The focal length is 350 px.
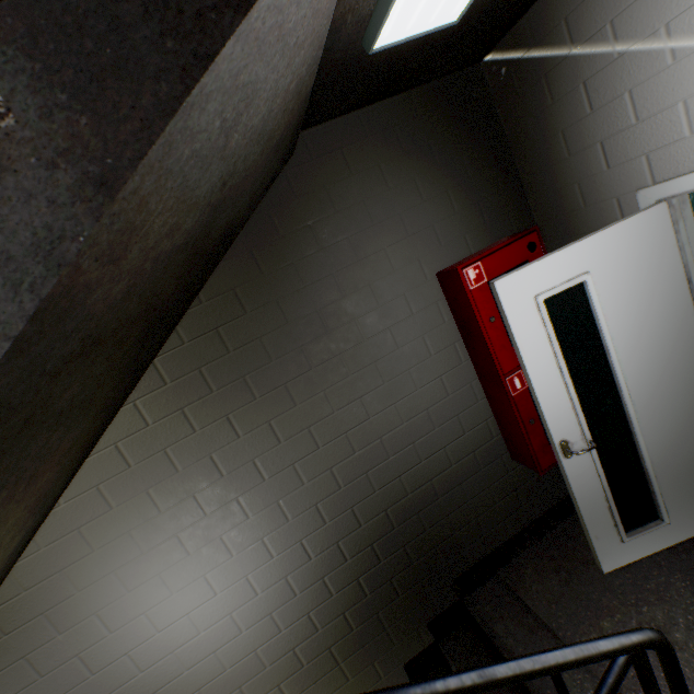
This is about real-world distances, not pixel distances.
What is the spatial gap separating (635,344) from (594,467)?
2.55 feet

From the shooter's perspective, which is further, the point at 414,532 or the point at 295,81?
the point at 414,532

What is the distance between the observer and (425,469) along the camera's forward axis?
8.45ft

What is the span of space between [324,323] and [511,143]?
1.88m

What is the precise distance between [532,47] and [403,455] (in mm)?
2700

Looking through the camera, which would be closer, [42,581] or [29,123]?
[29,123]

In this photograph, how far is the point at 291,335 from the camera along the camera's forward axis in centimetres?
224

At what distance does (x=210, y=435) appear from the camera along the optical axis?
7.05 ft

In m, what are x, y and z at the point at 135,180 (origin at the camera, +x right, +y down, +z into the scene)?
(-0.40, -0.32, 0.66)

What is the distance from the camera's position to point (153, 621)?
2143 millimetres

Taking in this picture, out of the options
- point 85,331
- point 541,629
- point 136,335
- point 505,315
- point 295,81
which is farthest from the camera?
point 541,629

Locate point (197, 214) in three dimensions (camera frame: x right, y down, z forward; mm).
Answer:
(-483, -430, 1133)

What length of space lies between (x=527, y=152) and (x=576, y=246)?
39.8 inches

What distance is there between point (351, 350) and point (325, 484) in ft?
3.04

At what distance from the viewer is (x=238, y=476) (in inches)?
87.2

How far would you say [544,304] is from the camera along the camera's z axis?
1950 mm

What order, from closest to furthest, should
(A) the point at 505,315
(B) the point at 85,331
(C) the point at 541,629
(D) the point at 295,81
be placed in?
(B) the point at 85,331, (D) the point at 295,81, (A) the point at 505,315, (C) the point at 541,629

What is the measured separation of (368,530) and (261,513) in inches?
30.5

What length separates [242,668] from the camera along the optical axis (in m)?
2.32

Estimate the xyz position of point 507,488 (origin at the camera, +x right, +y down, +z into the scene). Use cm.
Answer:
(128, 113, 279)

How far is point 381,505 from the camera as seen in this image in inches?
98.5

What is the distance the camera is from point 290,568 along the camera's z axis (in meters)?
2.35

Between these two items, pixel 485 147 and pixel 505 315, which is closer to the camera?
pixel 505 315
